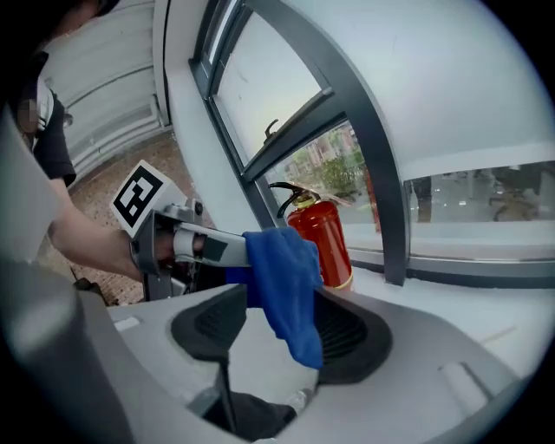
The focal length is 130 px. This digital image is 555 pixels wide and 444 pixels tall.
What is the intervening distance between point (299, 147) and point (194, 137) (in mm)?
866

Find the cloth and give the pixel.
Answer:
[286,287]

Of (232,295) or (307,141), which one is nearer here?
(232,295)

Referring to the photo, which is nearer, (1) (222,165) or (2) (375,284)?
(2) (375,284)

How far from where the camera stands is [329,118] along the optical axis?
341 mm

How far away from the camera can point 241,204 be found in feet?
3.374

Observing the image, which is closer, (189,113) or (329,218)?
(329,218)

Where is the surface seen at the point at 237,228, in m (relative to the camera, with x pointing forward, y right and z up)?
(1.018, -0.335, -0.054)

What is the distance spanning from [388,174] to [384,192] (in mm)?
49

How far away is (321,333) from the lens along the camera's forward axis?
75 mm

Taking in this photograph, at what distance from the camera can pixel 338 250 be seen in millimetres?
291

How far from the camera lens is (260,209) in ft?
3.559

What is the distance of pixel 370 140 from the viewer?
259 millimetres

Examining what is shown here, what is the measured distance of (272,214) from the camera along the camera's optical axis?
112.7 cm

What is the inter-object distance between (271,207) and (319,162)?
0.616 m

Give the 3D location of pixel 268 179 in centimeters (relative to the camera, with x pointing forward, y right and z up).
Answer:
(109.0, -9.0, 36.0)

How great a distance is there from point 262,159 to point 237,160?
13.12 inches

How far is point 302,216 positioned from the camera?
0.971ft

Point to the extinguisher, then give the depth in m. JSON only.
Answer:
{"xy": [323, 238], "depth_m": 0.285}
